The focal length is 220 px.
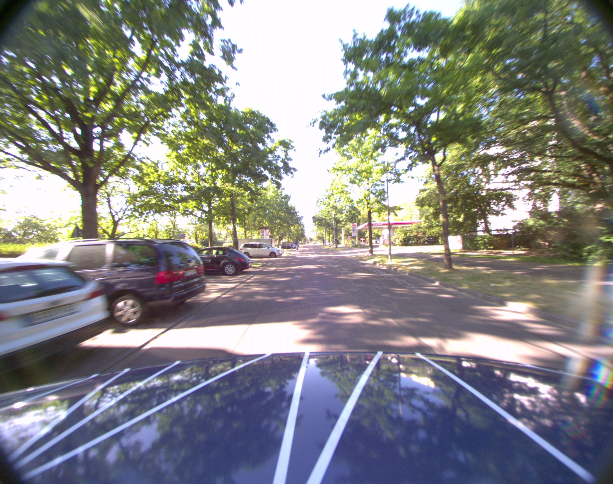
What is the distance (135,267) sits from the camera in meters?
4.22

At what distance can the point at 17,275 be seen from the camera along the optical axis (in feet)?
8.81

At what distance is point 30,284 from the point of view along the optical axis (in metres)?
2.62

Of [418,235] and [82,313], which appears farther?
[418,235]

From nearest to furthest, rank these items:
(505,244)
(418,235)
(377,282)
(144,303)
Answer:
1. (144,303)
2. (377,282)
3. (505,244)
4. (418,235)

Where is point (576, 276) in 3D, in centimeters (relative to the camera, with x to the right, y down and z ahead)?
(938, 112, 750)

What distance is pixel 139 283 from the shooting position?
4.16 m

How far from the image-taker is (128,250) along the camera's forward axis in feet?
14.3

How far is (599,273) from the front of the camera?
7.81 meters

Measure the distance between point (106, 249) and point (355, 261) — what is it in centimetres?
1579

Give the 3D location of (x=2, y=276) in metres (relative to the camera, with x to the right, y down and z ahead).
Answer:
(-3.61, 0.38, 2.55)

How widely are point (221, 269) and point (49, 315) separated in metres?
8.52

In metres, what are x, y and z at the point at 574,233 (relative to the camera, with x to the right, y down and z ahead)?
(13.97, -0.55, 11.29)

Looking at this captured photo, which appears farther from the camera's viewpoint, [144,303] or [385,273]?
[385,273]

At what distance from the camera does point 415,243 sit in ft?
121

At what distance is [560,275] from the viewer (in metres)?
7.82

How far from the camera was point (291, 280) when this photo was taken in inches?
376

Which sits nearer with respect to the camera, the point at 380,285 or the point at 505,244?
the point at 380,285

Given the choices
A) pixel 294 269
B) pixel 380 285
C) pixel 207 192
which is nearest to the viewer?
pixel 380 285

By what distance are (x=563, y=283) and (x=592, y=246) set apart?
6.79 metres

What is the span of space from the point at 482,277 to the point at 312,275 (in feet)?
22.4

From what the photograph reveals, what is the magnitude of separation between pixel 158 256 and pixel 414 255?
19.0 meters

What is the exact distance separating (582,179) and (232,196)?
835 inches
